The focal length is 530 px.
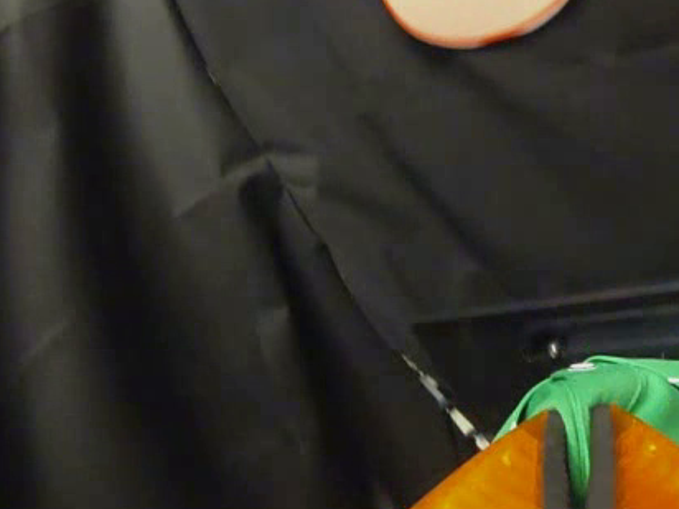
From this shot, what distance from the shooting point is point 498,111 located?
611 millimetres

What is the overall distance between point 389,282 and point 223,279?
0.265 metres

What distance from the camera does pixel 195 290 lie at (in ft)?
2.302

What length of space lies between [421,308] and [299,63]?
18.30 inches

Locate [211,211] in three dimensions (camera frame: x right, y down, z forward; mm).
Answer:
(-180, -59, 715)

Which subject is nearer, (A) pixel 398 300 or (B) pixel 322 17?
(B) pixel 322 17

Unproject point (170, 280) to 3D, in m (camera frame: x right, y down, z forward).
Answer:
(-0.233, 0.045, 0.685)

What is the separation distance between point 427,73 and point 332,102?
15.7cm

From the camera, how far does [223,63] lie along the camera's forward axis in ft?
2.358

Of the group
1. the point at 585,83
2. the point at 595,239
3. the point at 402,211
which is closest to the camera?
the point at 585,83

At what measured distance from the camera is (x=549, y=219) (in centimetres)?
67.1

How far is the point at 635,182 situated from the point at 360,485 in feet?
2.211

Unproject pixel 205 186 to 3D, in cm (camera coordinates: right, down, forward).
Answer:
(-19.1, -9.5, 71.3)

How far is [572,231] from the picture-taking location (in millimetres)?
660

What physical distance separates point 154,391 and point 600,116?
0.683 m

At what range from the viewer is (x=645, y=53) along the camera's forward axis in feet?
1.468

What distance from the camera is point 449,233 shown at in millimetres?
799

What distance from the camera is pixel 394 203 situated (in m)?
0.793

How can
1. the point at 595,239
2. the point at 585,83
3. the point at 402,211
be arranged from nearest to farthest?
the point at 585,83 → the point at 595,239 → the point at 402,211

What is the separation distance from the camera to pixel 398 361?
34.32 inches

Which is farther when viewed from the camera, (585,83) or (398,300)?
(398,300)

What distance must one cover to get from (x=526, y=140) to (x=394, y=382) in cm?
50.4

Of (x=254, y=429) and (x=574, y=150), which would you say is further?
(x=254, y=429)
